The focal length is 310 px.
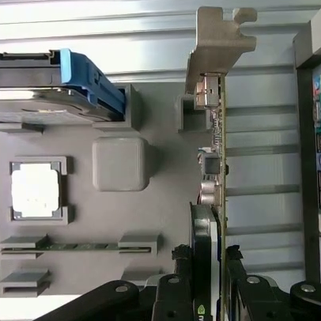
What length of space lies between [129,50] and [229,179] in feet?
0.533

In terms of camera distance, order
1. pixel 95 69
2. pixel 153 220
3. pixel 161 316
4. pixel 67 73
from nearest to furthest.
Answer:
1. pixel 161 316
2. pixel 67 73
3. pixel 95 69
4. pixel 153 220

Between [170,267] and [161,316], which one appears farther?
[170,267]

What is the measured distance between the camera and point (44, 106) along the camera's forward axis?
18.4cm

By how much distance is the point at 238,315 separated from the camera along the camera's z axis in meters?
0.101

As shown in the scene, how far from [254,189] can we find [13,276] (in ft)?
0.811

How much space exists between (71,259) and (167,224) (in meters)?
0.101

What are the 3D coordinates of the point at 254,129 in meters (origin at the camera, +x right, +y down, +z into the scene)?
(0.094, -0.031, 0.302)

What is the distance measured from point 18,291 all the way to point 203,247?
23.3 centimetres

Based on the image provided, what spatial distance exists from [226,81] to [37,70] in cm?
19.4

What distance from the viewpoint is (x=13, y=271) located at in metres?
0.319

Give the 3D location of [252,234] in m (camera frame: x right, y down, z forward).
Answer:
(0.092, 0.074, 0.305)

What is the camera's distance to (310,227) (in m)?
0.283

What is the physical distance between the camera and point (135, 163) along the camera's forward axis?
0.166 meters

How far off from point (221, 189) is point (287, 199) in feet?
0.586

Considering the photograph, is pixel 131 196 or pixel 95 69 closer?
pixel 95 69

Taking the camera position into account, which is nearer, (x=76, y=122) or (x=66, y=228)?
(x=76, y=122)

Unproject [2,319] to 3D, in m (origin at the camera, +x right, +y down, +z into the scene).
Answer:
(-0.161, 0.164, 0.332)

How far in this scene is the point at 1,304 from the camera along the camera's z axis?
331mm

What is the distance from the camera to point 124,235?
1.017 feet

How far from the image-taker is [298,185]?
0.298m

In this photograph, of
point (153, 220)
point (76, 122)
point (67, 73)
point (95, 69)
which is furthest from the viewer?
point (153, 220)

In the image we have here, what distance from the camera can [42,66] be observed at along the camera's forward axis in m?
0.159
